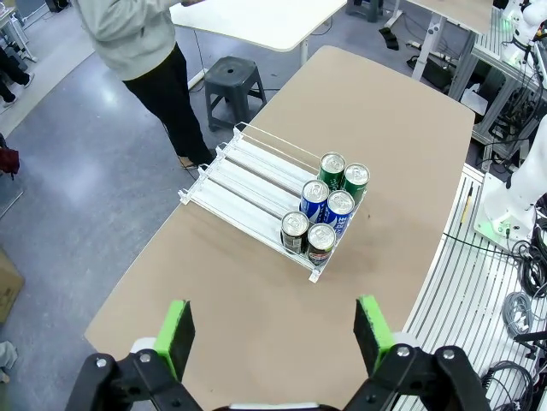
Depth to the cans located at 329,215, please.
It's about 0.58 m away.

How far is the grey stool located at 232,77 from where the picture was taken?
1.63 m from the camera.

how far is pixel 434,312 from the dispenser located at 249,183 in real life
Just about 0.60 m.

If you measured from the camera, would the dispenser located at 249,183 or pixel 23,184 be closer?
Looks like the dispenser located at 249,183.

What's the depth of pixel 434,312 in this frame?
Maybe 0.72 m.

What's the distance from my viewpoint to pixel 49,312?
The depth is 1.45 m.

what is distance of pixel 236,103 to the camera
It's roughly 1.69 m from the lens.

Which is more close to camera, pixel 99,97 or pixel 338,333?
Pixel 338,333 is nearer the lens.

